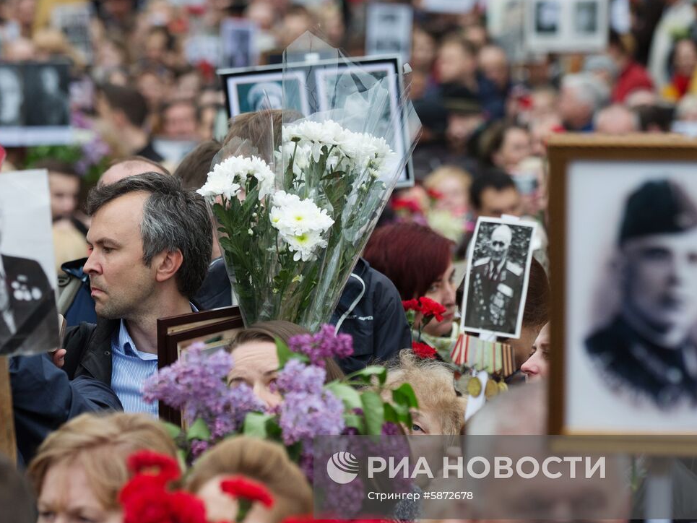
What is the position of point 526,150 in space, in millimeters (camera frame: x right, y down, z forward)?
(1244, -773, 18845)

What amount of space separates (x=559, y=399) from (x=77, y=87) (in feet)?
66.9

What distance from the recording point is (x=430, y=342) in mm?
10630

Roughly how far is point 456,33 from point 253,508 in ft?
69.0

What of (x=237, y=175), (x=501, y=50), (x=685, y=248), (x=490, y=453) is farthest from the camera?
(x=501, y=50)

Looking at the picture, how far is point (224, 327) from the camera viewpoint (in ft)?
26.3

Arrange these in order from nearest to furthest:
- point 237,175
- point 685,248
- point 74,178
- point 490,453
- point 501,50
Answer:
1. point 685,248
2. point 490,453
3. point 237,175
4. point 74,178
5. point 501,50

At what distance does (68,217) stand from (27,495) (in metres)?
9.53

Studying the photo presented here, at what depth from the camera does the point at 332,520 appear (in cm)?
575

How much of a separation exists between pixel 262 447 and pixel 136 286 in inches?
114

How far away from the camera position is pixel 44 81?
61.3 feet

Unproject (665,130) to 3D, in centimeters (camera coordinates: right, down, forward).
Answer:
(222, -92, 1895)

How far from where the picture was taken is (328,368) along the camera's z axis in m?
7.30

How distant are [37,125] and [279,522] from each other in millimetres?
13152

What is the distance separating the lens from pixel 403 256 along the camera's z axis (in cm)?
1107

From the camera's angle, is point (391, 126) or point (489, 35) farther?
point (489, 35)

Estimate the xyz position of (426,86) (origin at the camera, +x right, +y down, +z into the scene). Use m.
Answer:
(0.77, -1.73, 26.68)

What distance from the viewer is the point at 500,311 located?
8.84 metres

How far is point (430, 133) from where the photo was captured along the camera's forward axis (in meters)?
20.3

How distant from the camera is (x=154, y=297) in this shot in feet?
29.3

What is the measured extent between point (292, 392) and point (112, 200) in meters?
2.71

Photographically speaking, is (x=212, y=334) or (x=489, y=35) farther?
(x=489, y=35)

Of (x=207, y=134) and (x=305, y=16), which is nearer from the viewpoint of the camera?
(x=207, y=134)
